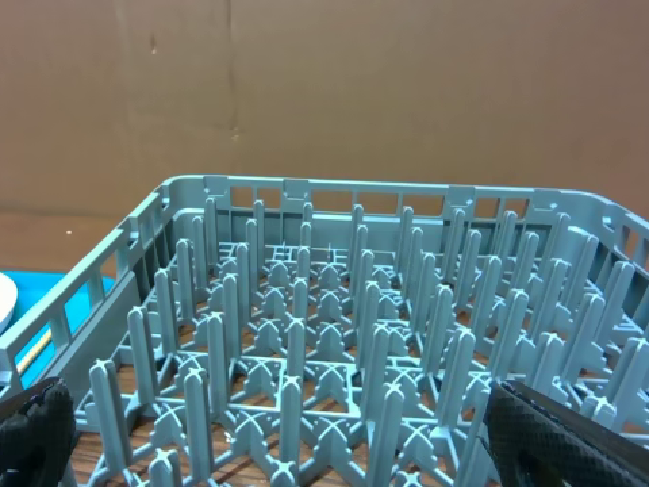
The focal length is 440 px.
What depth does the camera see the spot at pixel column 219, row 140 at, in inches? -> Estimated at 23.0 inches.
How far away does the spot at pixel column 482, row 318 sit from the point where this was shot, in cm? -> 40.6 centimetres.
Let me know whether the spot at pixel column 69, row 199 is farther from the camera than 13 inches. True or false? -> True
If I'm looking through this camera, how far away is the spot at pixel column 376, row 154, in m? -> About 0.590 metres.
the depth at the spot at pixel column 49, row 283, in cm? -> It's 44.4 centimetres away.
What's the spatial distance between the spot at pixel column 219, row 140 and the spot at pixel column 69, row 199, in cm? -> That's roughly 25.7 centimetres.
